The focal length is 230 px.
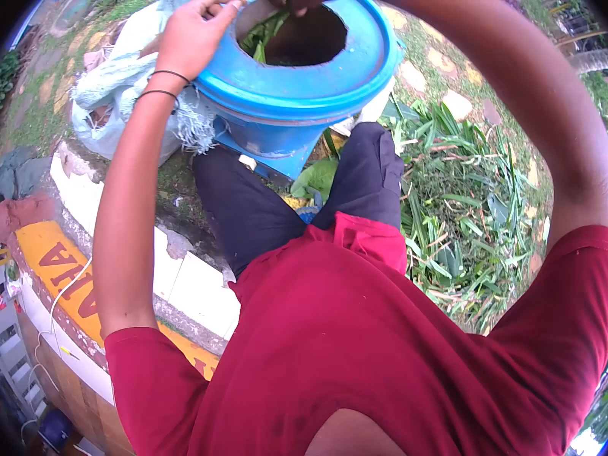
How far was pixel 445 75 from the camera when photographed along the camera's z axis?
1.04 meters

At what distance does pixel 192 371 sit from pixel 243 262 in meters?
0.30

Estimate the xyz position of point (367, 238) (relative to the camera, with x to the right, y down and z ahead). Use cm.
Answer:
(13.1, 2.1, 47.1)

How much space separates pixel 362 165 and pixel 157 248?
85.0 cm

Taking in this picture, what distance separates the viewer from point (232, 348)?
255 millimetres

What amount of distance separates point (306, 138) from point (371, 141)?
0.17m

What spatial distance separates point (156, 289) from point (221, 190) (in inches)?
29.23

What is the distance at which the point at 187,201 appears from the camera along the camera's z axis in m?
1.01

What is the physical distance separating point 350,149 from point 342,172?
67mm

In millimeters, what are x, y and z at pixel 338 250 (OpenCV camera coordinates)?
(61, 40, 408)

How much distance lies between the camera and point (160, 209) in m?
0.94

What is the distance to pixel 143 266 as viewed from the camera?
21.2cm

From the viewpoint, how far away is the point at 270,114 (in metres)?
0.24

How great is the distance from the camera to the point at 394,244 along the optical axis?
460mm

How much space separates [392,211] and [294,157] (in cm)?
30.6

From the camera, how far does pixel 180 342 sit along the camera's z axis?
861mm

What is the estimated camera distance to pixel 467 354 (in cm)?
14.5

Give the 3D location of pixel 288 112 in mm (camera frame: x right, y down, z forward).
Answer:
(-18, -130, 240)
